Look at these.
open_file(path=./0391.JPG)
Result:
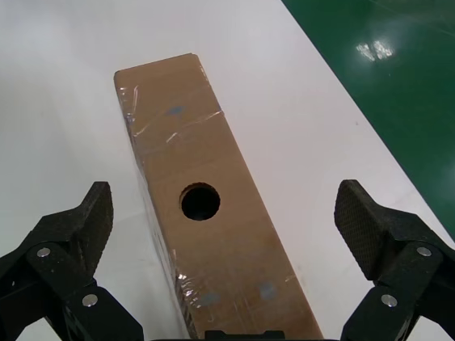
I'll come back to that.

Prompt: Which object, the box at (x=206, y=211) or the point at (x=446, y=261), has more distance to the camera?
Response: box at (x=206, y=211)

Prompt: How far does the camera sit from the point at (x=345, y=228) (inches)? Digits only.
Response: 5.7

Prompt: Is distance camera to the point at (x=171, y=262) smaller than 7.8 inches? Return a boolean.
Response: True

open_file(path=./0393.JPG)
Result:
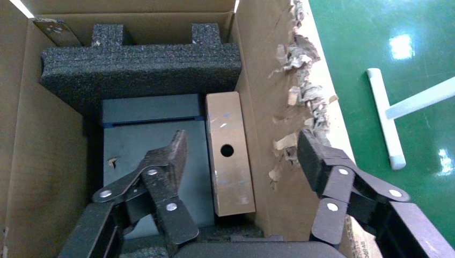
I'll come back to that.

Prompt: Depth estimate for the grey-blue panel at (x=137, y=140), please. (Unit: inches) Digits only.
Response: 15.5

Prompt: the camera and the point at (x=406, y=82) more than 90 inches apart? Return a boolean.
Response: False

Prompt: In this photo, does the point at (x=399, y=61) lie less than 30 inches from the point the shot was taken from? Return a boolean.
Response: False

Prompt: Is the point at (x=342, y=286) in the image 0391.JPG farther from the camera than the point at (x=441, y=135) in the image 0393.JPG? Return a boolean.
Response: False

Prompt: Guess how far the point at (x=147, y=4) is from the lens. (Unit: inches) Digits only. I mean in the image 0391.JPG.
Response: 21.0

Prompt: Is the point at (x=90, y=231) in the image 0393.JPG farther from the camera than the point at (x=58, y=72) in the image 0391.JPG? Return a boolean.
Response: False

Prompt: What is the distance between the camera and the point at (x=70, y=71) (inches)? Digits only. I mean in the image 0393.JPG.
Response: 12.0

